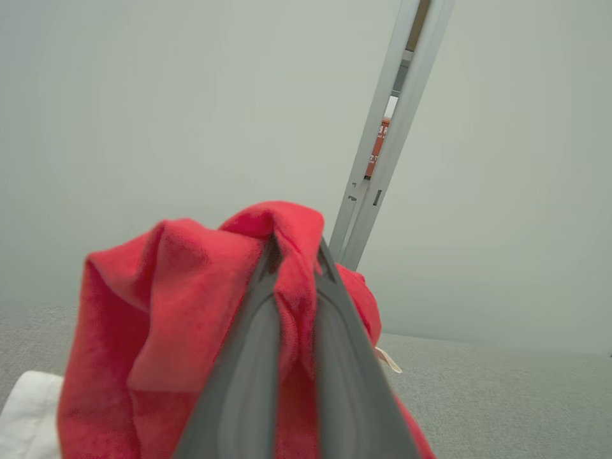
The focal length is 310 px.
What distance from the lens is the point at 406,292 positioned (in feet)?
2.475

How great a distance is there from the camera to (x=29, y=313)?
1.126 ft

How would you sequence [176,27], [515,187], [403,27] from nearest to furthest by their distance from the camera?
[176,27] < [403,27] < [515,187]

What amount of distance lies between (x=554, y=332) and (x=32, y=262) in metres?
1.299

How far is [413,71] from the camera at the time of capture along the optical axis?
55.1 centimetres

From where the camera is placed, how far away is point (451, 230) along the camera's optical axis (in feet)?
2.276

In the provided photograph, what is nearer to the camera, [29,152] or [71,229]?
[29,152]

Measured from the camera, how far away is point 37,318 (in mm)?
338

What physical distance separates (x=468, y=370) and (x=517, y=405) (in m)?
0.065

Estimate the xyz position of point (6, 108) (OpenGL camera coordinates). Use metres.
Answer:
(-0.527, 0.213, -0.487)

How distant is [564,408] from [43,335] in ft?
2.142

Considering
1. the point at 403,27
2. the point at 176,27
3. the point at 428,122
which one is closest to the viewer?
the point at 176,27

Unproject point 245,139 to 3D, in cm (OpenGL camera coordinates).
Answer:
(-11.2, 16.9, -56.6)

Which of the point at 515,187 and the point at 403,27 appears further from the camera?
the point at 515,187

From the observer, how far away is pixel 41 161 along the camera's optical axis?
0.533 metres

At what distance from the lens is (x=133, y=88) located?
0.504 metres

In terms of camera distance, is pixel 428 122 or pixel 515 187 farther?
pixel 515 187

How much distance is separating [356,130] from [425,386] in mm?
428

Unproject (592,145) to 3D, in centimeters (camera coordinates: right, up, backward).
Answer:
(58.5, 17.3, -64.4)

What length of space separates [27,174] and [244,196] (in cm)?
41.4

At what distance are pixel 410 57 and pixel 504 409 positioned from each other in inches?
21.67

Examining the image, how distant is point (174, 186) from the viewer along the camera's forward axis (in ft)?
1.922

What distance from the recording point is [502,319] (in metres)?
0.825
